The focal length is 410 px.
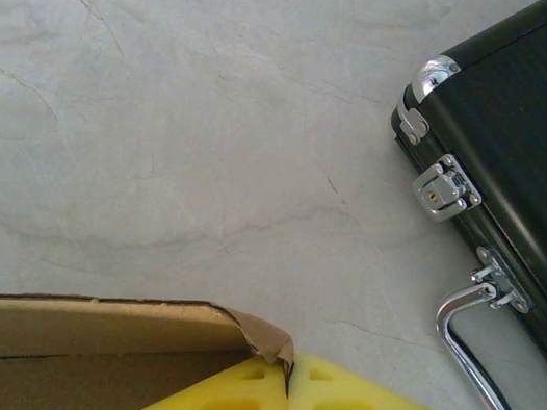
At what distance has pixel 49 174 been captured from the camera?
0.751 ft

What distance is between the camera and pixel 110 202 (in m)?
0.225

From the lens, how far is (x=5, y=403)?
18.9 centimetres

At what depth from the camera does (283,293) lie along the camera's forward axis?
21.3cm

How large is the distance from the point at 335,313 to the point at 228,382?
144 millimetres

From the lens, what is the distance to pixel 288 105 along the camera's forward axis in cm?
24.0

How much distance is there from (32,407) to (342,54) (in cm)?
24.9

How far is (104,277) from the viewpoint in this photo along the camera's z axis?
21.5cm

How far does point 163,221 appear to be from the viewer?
223mm

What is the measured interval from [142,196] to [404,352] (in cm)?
16.2

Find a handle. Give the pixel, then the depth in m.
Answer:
(478,378), 0.193 m

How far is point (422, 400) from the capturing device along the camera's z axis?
20.0 centimetres

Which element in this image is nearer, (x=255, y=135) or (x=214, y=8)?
(x=255, y=135)

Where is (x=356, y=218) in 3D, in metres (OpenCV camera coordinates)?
(0.045, 0.007, 0.224)

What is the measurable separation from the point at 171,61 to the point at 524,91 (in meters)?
0.186

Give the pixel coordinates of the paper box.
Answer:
(86, 361)

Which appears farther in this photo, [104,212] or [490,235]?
[104,212]

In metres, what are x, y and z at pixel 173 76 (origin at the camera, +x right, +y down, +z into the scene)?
(-0.059, -0.076, 0.244)

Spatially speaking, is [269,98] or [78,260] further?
[269,98]
